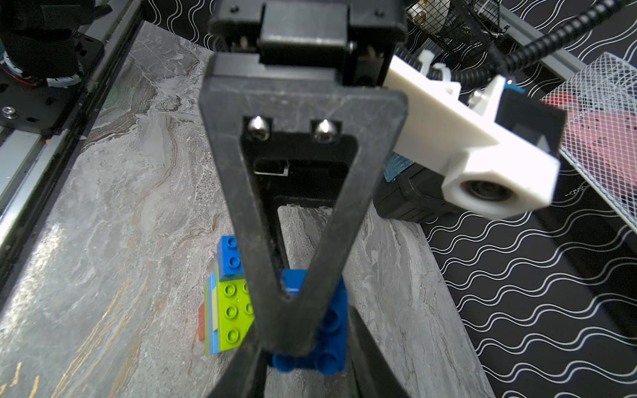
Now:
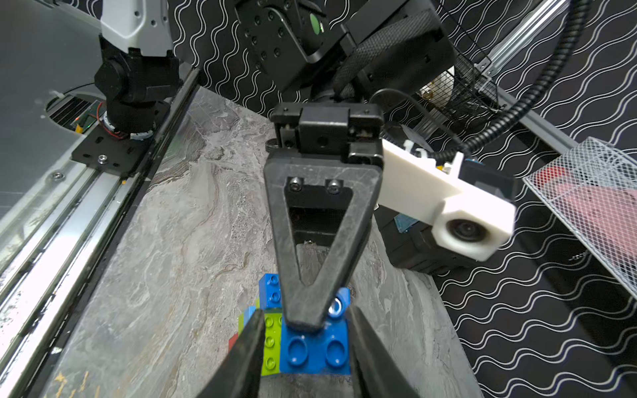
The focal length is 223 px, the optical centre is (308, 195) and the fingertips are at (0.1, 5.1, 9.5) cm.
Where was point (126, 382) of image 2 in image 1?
[73, 368]
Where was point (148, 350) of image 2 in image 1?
[99, 330]
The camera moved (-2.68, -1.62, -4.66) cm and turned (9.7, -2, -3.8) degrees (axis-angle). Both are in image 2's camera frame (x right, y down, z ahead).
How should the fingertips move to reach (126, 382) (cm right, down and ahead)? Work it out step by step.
Same point in image 1: (73, 368)
Lens distortion: small
Corrected for the turn = (73, 368) rotated by (-9.7, 2, 3.8) degrees = (41, 410)
Parallax in x = 41 - 126 = -85 px
Pixels from centre = 41 - 308 = -267 px
Depth = (focal length × move right - pixels from centre × move ahead) / parallax = (223 × (-2.68) - (-267) × (-4.66)) / (-85) = (-597.64 - 1244.22) / (-85) = -1841.86 / (-85) = 21.7 cm
Right of the camera ≈ -17.8 cm
Down from the camera ≈ 17.1 cm
From the fingertips = (right, down, depth) - fingertips = (-17.8, 17.1, 21.7) - (0.1, 5.1, 9.5) = (-17.9, 12.0, 12.2) cm
If I closed now, would that point be between the fingertips? no
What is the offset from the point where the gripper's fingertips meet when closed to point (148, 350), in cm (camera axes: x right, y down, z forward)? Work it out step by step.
Same point in image 1: (99, 330)
Lens distortion: small
Corrected for the turn = (99, 330) rotated by (-9.7, 2, 3.8) degrees = (79, 366)
Parallax in x = 79 - 148 = -69 px
Pixels from centre = 79 - 308 = -229 px
Depth = (focal length × move right - pixels from centre × move ahead) / parallax = (223 × (-2.68) - (-229) × (-4.66)) / (-69) = (-597.64 - 1067.14) / (-69) = -1664.78 / (-69) = 24.1 cm
Right of the camera ≈ -17.3 cm
Down from the camera ≈ 15.7 cm
From the fingertips = (right, down, depth) - fingertips = (-17.3, 15.7, 24.1) - (0.1, 5.1, 9.5) = (-17.4, 10.6, 14.6) cm
If I closed now, would that point be between the fingertips? no
